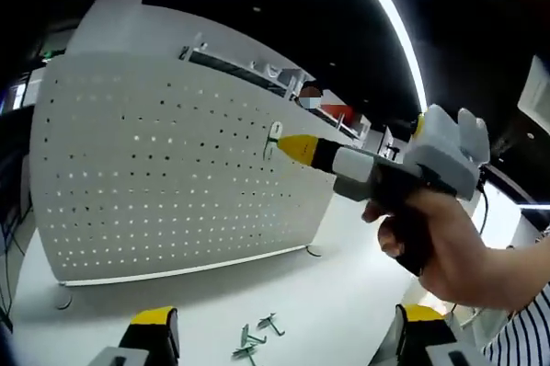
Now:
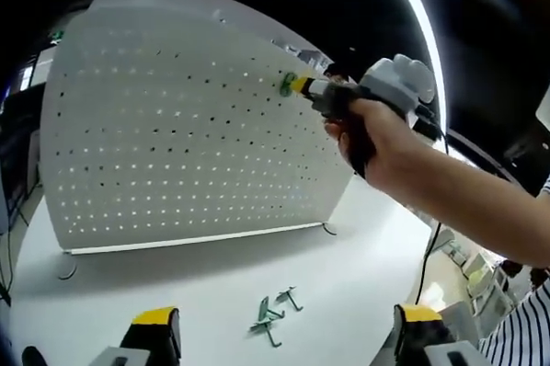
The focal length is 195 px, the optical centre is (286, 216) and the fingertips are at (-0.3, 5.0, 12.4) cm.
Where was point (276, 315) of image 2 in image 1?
[257, 340]
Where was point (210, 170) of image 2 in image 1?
[190, 207]
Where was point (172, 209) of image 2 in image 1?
[155, 244]
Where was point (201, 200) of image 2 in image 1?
[182, 234]
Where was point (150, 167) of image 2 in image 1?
[134, 208]
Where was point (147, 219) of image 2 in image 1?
[133, 254]
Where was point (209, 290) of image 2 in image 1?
[193, 318]
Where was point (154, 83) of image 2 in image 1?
[137, 130]
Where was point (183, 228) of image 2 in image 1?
[167, 261]
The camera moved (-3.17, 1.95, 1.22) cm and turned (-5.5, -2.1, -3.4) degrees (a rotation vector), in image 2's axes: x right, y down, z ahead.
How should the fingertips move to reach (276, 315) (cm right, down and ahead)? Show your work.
In image 1: (257, 340)
Lens distortion: too large to triangulate
Depth: about 28.4 cm
Right of the camera: about -1.7 cm
Down from the camera: about 15.9 cm
From the fingertips = (right, down, depth) - fingertips = (-1.7, 15.9, 28.4) - (-0.3, 5.0, 12.4) = (-1.4, 10.9, 16.0) cm
Between the fingers? no
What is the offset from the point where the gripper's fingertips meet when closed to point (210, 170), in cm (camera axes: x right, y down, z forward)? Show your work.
In image 1: (190, 207)
Lens distortion: too large to triangulate
Depth: about 28.4 cm
Right of the camera: about -12.0 cm
Down from the camera: about -7.2 cm
From the fingertips = (right, down, depth) - fingertips = (-12.0, -7.2, 28.4) - (-0.3, 5.0, 12.4) = (-11.7, -12.2, 16.0) cm
Between the fingers? no
